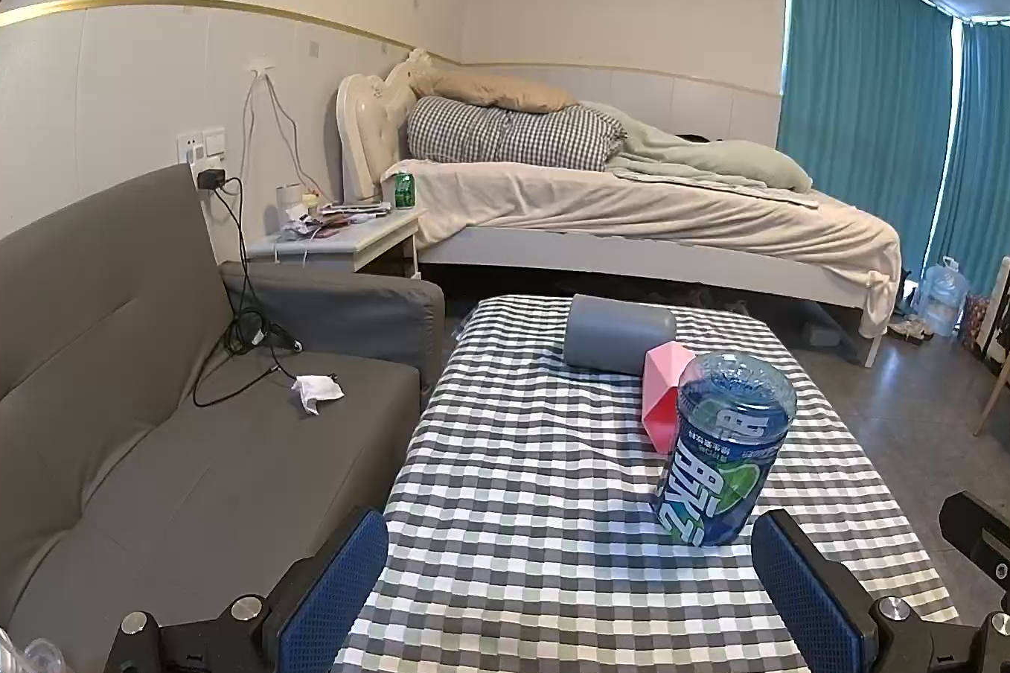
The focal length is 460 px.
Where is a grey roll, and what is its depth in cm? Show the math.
Position in the image: (607, 335)
Edges: (566, 328), (662, 343)
Apparent span = sqrt((662 - 566)^2 + (343 - 328)^2) = 97 px
True span ≈ 9.1 cm
Distance = focal length * true span / apparent span = 460 * 9.1 / 97 = 43.2 cm
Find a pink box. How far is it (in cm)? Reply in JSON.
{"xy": [665, 362], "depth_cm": 37.5}
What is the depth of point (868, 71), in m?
2.15
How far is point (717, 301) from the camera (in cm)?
180.8
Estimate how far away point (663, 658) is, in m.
0.21
